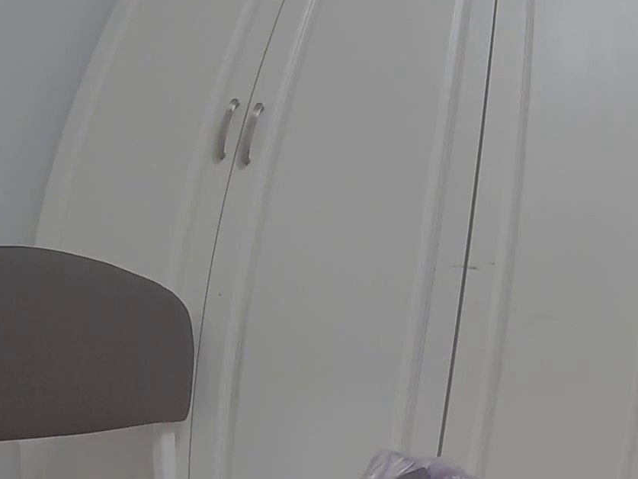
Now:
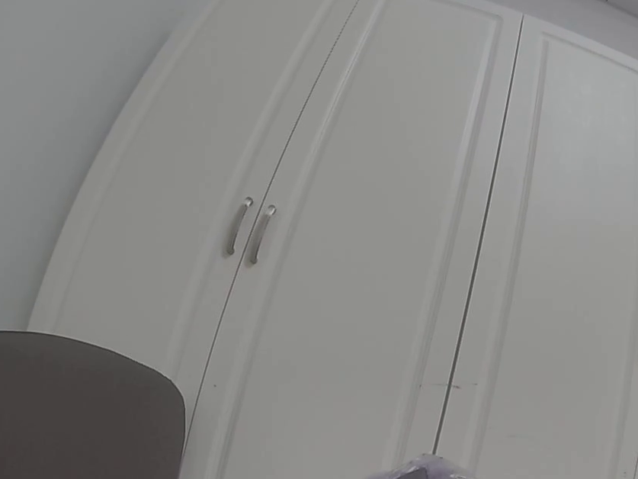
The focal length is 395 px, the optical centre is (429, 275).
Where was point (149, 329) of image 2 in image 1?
[148, 249]
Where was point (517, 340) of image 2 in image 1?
[533, 216]
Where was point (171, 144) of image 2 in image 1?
[151, 64]
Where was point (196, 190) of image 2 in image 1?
[181, 103]
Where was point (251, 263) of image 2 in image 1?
[243, 165]
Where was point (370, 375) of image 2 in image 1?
[380, 264]
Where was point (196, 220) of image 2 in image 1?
[184, 132]
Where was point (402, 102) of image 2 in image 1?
out of view
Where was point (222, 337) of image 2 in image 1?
[222, 244]
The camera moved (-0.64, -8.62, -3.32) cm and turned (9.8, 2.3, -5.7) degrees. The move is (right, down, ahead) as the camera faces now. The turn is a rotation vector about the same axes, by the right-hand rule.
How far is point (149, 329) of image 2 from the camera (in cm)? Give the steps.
Match in image 1: (148, 249)
Lens distortion: too large to triangulate
Estimated depth ≈ 58.4 cm
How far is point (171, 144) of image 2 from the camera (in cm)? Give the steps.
Match in image 1: (151, 64)
Lens distortion: too large to triangulate
Estimated depth ≈ 66.7 cm
